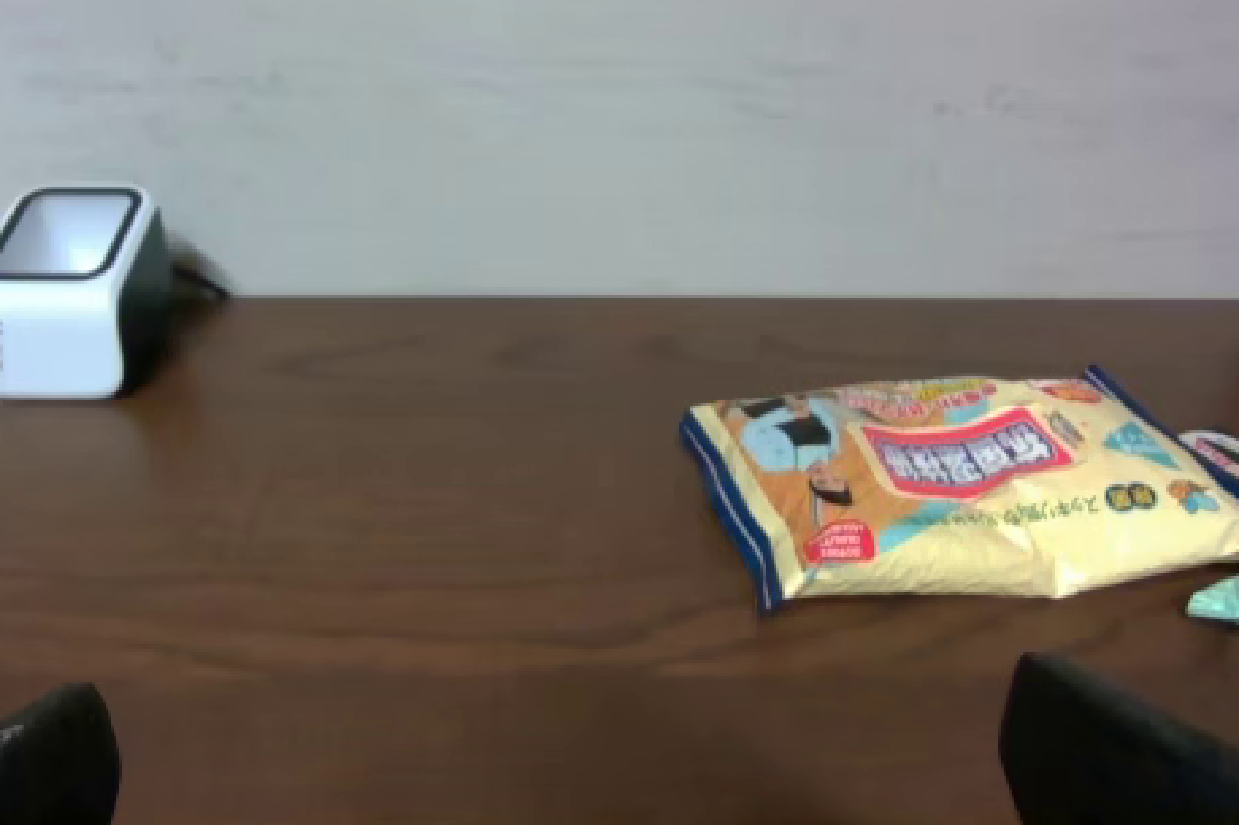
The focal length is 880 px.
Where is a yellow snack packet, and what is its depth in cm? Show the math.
Position in the image: (972, 485)
Endpoints: (714, 505), (1211, 474)
Size in pixels = √((1211 - 714)² + (505 - 474)²) = 498 px
Actual size ≈ 21.0 cm
Depth = focal length × actual size / size in pixels = 880 × 21.0 / 498 = 37.1 cm
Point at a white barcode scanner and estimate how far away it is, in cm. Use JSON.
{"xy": [66, 288], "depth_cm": 45.5}
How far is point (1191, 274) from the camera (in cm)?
62.0
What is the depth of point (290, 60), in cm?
53.1
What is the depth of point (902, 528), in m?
0.349
